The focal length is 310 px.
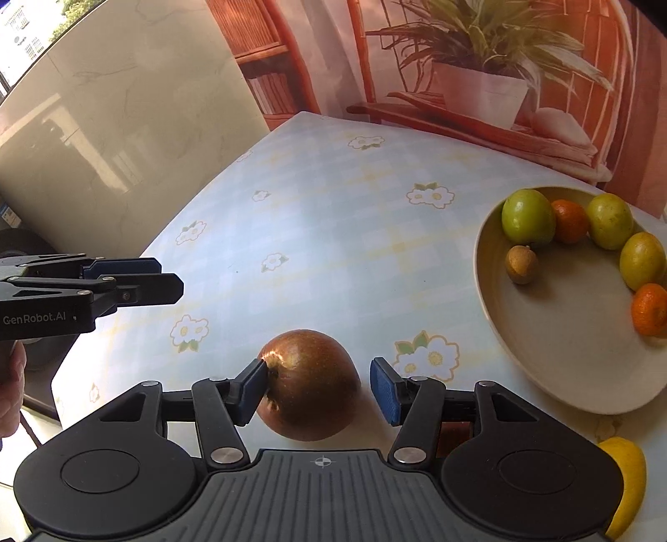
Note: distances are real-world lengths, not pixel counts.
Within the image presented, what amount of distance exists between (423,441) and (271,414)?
86 millimetres

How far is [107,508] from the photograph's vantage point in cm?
3.6

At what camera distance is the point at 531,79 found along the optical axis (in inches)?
9.97

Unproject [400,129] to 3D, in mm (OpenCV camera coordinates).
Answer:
(111, -224, 372)

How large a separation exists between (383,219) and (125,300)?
22.2 cm

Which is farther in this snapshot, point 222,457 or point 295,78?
point 295,78

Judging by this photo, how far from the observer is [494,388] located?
8.2 centimetres

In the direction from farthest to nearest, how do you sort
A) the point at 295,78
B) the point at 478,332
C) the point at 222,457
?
the point at 295,78 → the point at 478,332 → the point at 222,457

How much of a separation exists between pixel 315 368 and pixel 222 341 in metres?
0.148

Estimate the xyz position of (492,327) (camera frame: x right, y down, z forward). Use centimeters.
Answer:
(10.3, 1.9, 16.4)

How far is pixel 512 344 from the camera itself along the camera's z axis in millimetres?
170

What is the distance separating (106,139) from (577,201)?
3.565 feet

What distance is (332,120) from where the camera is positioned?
1.432ft

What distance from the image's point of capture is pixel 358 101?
0.489 metres

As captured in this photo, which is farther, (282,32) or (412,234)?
(282,32)

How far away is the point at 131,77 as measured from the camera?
1.985ft

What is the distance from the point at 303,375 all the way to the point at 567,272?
214 millimetres

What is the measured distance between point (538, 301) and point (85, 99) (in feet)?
3.600

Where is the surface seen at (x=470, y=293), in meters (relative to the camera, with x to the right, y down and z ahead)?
(0.111, 0.000, 0.211)

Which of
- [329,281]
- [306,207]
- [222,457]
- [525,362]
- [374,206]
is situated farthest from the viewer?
[306,207]

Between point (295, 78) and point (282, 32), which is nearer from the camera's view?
point (282, 32)

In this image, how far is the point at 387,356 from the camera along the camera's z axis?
0.679 ft

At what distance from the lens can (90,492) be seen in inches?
1.48
